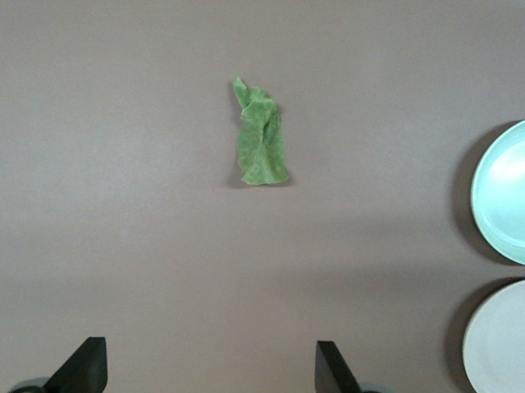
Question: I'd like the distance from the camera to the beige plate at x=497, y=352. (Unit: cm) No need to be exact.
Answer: 49cm from the camera.

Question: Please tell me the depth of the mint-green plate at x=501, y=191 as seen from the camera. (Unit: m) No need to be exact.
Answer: That's 0.47m.

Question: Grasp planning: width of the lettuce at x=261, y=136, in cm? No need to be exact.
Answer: Something like 6cm.

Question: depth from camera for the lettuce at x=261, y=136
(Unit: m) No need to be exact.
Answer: The depth is 0.46m.

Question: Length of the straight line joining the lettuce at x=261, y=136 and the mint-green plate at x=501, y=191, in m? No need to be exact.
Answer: It's about 0.33m.

